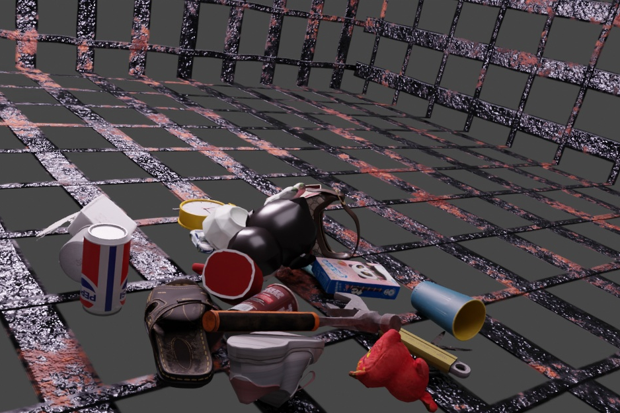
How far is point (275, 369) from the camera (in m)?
0.793
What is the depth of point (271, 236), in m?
1.056
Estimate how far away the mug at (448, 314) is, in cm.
109.6
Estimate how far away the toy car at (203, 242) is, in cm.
123.4
